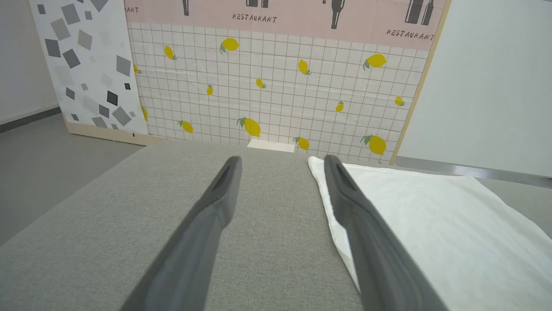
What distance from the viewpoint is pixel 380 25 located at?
771 millimetres

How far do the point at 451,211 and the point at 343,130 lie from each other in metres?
0.65

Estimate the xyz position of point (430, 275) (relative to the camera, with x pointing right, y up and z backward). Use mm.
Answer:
(188, -153, -244)

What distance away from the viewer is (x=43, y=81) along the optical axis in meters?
1.38

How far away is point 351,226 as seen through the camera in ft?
0.29

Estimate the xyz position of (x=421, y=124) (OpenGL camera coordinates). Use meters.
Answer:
(0.756, 0.119, -1.066)

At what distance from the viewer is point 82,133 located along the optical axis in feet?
4.06

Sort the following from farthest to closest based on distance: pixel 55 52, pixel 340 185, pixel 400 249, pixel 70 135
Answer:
pixel 70 135 > pixel 55 52 > pixel 340 185 > pixel 400 249

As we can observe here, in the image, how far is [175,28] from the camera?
0.88m

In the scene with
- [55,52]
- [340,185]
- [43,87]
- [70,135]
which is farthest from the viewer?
[43,87]

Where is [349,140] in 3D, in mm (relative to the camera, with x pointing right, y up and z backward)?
(351, 37, -988)

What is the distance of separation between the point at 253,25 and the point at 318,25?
0.830 feet

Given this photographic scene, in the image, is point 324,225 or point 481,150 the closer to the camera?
point 324,225

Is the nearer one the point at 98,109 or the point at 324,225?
the point at 324,225

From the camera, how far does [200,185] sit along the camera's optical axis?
0.37m

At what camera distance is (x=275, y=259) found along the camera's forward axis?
257 mm

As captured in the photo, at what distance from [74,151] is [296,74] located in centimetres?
124.5

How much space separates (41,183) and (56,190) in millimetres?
110

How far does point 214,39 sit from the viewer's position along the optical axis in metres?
0.88

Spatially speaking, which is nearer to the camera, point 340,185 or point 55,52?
point 340,185

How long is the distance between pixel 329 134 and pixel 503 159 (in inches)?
39.23

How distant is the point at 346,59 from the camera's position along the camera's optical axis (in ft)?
2.75

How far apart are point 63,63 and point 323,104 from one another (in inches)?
51.99
